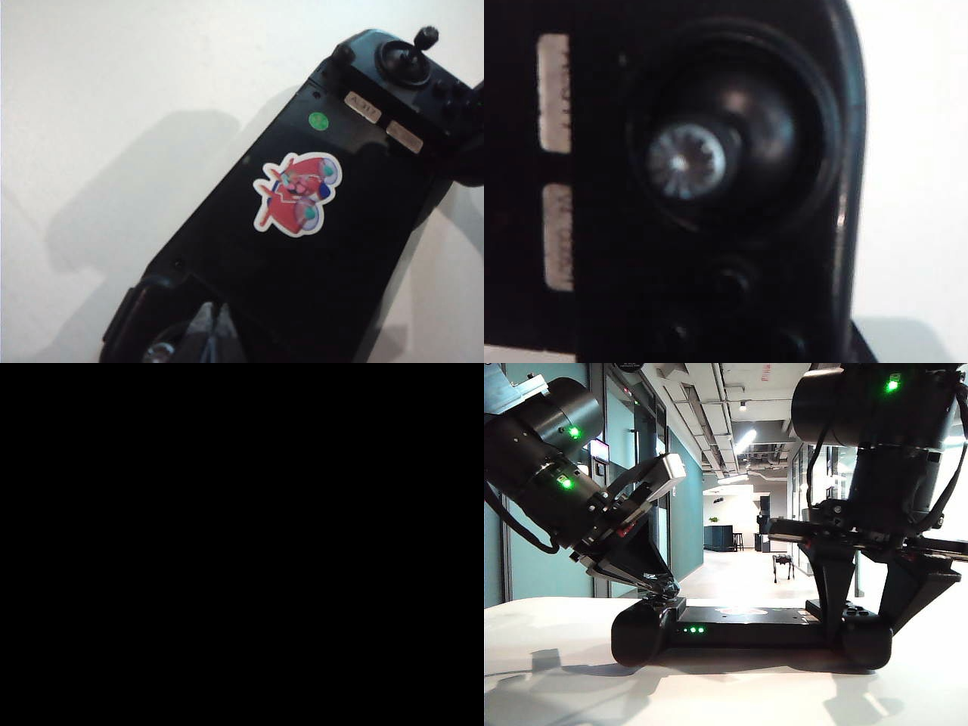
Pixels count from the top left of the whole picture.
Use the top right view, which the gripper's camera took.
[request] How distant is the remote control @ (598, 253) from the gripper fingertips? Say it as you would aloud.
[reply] three centimetres
